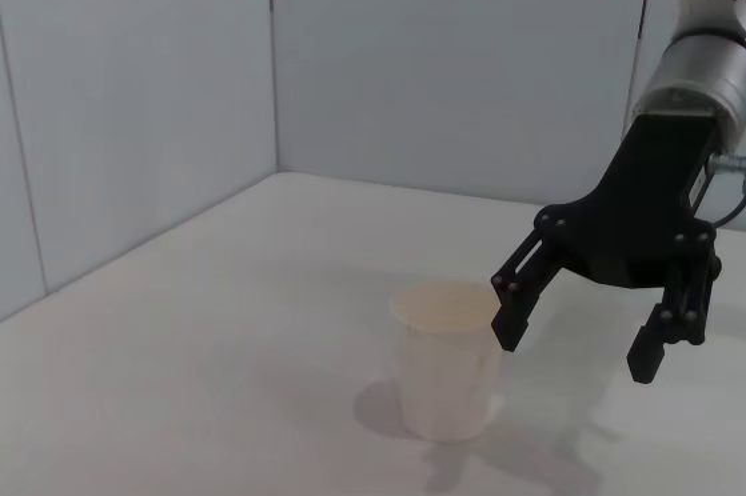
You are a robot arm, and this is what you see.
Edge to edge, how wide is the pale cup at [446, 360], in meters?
roughly 0.061 metres

